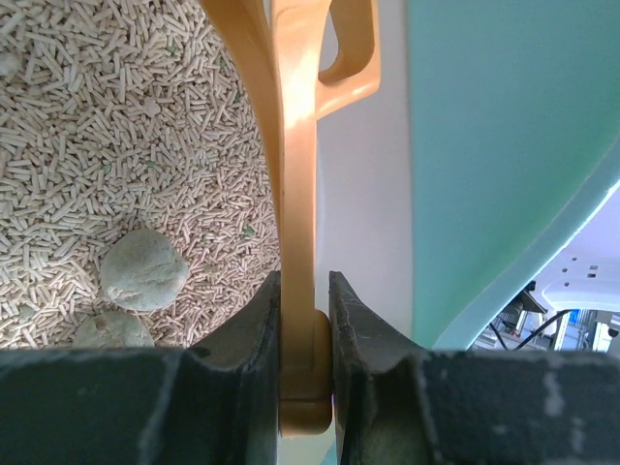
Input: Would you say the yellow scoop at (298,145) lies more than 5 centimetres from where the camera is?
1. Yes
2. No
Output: 1
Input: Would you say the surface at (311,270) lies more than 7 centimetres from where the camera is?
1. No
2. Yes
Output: 2
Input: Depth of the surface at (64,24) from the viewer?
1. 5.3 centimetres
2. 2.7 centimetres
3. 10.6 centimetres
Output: 3
